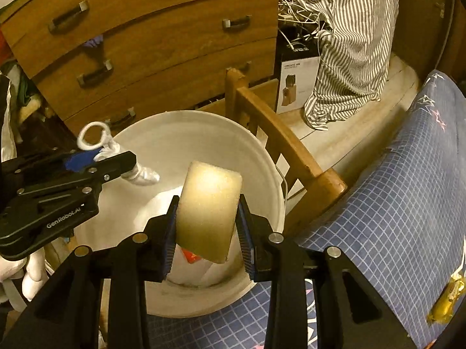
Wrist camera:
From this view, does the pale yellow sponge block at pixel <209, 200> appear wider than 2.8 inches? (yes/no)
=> no
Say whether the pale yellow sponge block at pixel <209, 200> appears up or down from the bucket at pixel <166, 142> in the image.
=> down
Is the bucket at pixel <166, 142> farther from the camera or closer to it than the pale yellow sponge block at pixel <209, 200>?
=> farther
